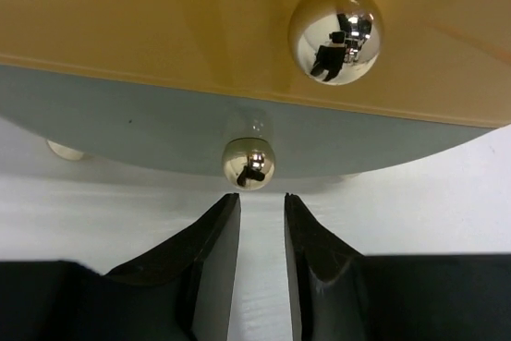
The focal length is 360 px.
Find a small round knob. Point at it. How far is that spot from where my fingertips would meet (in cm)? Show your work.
Where the fingertips would meet: pixel (258, 204), depth ~ 14.9 cm
Small round knob: pixel (248, 158), depth ~ 14.7 cm
Ahead = object depth - fingertip depth = 14.7 - 14.9 = -0.2 cm
Right of the fingertips ~ -0.4 cm
Down from the fingertips ~ -1.9 cm
Distance = sqrt(ahead**2 + right**2 + down**2) = sqrt((-0.2)**2 + (-0.4)**2 + (-1.9)**2) = 2.0 cm
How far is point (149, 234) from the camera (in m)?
0.187
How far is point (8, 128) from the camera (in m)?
0.188
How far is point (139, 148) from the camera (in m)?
0.153
